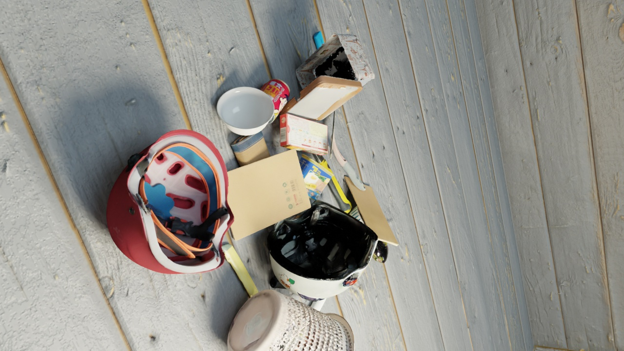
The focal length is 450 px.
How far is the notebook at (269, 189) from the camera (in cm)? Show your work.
Edges: (229, 206), (304, 180)
Real size ~ 17.5 cm
Size in pixels = sqrt((304 - 229)**2 + (206 - 180)**2) = 79 px
Distance = focal length * real size / size in pixels = 450 * 17.5 / 79 = 99.7 cm
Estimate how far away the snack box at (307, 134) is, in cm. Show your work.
Edges: (279, 129), (328, 139)
Real size ~ 12.2 cm
Size in pixels = sqrt((328 - 279)**2 + (139 - 129)**2) = 50 px
Distance = focal length * real size / size in pixels = 450 * 12.2 / 50 = 109.8 cm
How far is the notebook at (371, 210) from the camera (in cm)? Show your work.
Edges: (345, 176), (397, 245)
Real size ~ 25.6 cm
Size in pixels = sqrt((397 - 345)**2 + (245 - 176)**2) = 86 px
Distance = focal length * real size / size in pixels = 450 * 25.6 / 86 = 134.0 cm
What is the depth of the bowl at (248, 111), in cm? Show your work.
Edges: (216, 111), (274, 111)
Real size ~ 12.2 cm
Size in pixels = 274 - 216 = 58 px
Distance = focal length * real size / size in pixels = 450 * 12.2 / 58 = 94.7 cm
